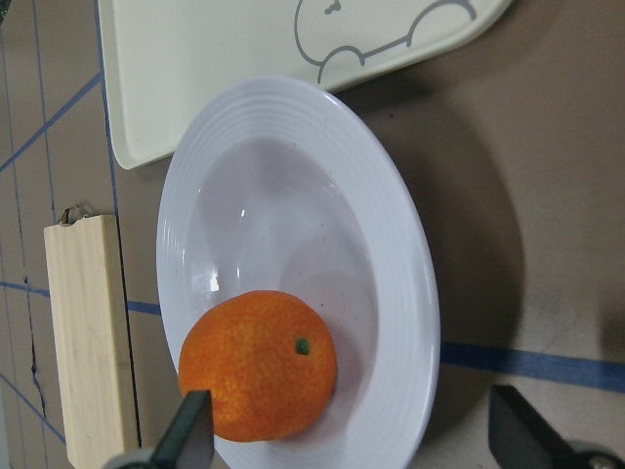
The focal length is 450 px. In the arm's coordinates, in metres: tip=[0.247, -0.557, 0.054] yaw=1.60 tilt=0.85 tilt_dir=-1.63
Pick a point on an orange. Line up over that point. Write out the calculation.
Orange: at (259, 349)
Where the gripper would land: (401, 380)
Gap right in the picture ≈ -0.051 m
Gap up in the picture ≈ 0.009 m
Picture right, in the arm's axes = (cos(yaw), sin(yaw)) = (cos(1.60), sin(1.60)) = (-0.029, 1.000)
Picture up, in the arm's axes = (-sin(yaw), cos(yaw)) = (-1.000, -0.029)
Move = gap right × picture right + gap up × picture up = -0.051 × (-0.029, 1.000) + 0.009 × (-1.000, -0.029) = (-0.008, -0.051) m
New position = tip + move = (0.247, -0.557) + (-0.008, -0.051) = (0.239, -0.608) m
Length of the move = √((-0.008)² + (-0.051)²) = 0.052 m
Lined up before moving (within 0.02 m)? 0.052 ≥ 0.02, so no
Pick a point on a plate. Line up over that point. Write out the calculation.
Plate: at (285, 197)
Where the gripper would land: (401, 380)
Gap right in the picture ≈ -0.090 m
Gap up in the picture ≈ 0.078 m
Picture right, in the arm's axes = (cos(yaw), sin(yaw)) = (cos(1.60), sin(1.60)) = (-0.029, 1.000)
Picture up, in the arm's axes = (-sin(yaw), cos(yaw)) = (-1.000, -0.029)
Move = gap right × picture right + gap up × picture up = -0.090 × (-0.029, 1.000) + 0.078 × (-1.000, -0.029) = (-0.075, -0.092) m
New position = tip + move = (0.247, -0.557) + (-0.075, -0.092) = (0.172, -0.649) m
Length of the move = √((-0.075)² + (-0.092)²) = 0.119 m
Lined up before moving (within 0.02 m)? 0.119 ≥ 0.02, so no
